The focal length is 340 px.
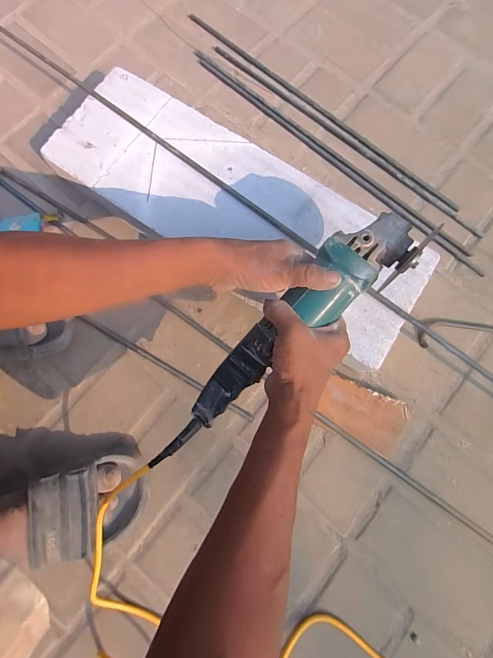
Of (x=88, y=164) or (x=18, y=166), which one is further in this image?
(x=18, y=166)

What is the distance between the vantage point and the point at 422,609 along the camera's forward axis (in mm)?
498

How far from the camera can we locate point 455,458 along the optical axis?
0.526 m

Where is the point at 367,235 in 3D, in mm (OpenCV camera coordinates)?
(122, -97, 343)

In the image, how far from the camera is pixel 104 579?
487mm

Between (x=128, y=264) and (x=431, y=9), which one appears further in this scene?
(x=431, y=9)

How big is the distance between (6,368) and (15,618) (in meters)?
0.437

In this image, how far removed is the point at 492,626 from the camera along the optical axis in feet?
1.622

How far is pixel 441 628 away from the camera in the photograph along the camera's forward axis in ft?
1.622

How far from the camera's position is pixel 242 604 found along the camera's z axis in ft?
0.812

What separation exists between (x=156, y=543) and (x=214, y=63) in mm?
810

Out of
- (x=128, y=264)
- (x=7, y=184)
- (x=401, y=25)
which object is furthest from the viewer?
(x=401, y=25)

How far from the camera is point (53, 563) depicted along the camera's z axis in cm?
43.9

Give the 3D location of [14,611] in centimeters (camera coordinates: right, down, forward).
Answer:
(-10.6, 12.7, 16.9)

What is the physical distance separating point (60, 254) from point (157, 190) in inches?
9.56

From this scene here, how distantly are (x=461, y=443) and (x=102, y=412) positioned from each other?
531 mm

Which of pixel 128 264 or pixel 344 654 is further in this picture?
pixel 344 654

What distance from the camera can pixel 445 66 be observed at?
605 millimetres

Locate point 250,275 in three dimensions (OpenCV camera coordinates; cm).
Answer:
(0.4, -5.5, 34.0)

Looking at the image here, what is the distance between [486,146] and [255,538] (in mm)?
708

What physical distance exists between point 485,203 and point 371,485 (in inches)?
19.26

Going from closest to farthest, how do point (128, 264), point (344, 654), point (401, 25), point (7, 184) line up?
1. point (128, 264)
2. point (344, 654)
3. point (7, 184)
4. point (401, 25)

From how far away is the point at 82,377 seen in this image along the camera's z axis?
52.6cm
